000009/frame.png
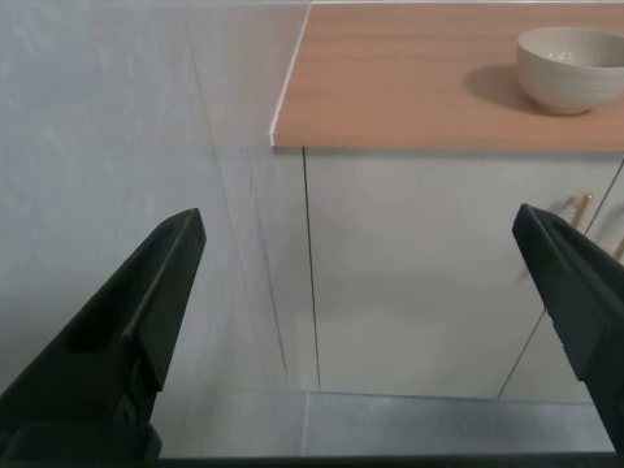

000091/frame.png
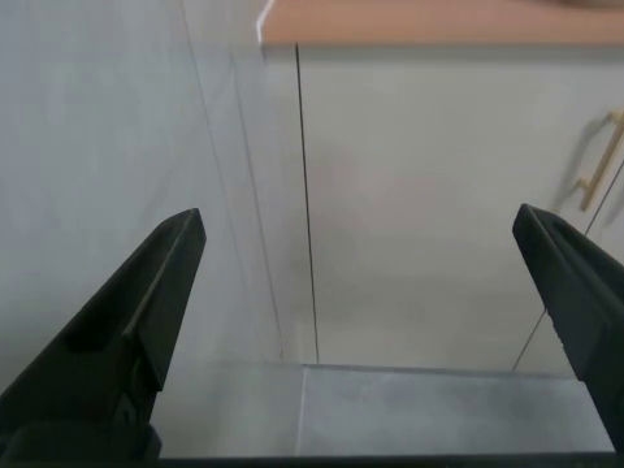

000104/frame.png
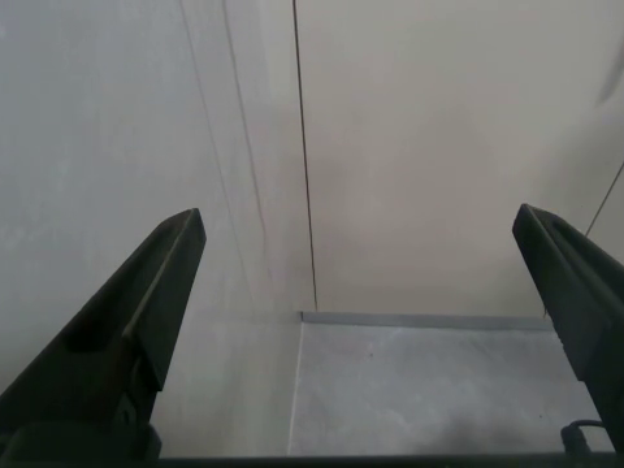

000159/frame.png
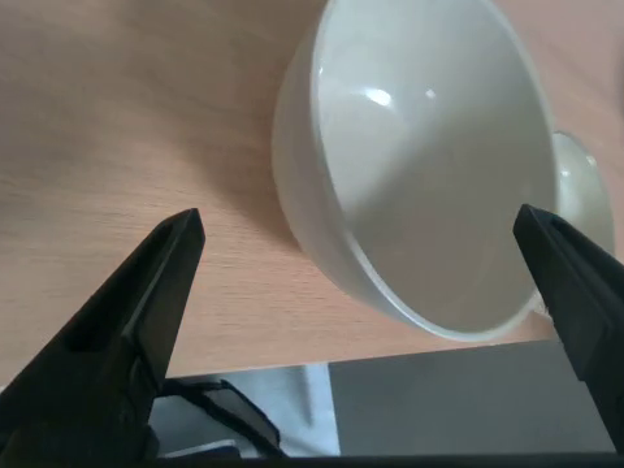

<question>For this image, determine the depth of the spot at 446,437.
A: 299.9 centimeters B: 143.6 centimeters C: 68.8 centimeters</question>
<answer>C</answer>
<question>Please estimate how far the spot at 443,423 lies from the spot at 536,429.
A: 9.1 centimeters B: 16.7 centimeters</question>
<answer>B</answer>
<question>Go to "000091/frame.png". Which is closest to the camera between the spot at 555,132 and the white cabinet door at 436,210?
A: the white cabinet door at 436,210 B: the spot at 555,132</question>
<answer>B</answer>
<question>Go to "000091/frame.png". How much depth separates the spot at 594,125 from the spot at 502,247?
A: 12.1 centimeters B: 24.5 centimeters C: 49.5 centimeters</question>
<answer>A</answer>
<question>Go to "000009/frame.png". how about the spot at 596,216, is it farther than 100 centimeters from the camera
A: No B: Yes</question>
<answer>A</answer>
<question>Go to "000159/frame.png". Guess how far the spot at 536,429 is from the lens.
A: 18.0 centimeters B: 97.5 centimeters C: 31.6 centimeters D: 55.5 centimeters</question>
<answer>D</answer>
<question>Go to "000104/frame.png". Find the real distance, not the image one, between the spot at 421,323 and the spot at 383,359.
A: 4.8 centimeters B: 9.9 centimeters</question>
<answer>B</answer>
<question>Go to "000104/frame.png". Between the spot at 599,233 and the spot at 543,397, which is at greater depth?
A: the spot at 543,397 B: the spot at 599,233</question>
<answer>A</answer>
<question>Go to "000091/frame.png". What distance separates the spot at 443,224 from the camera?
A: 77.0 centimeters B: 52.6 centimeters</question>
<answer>B</answer>
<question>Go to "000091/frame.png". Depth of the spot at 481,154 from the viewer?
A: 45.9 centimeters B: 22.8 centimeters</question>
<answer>A</answer>
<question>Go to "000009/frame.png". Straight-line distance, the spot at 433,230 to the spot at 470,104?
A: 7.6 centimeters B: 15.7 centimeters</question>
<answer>B</answer>
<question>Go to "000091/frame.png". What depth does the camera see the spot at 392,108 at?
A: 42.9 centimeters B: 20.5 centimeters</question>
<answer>A</answer>
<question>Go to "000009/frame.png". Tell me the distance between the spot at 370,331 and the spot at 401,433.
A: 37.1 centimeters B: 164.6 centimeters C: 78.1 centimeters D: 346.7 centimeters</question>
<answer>A</answer>
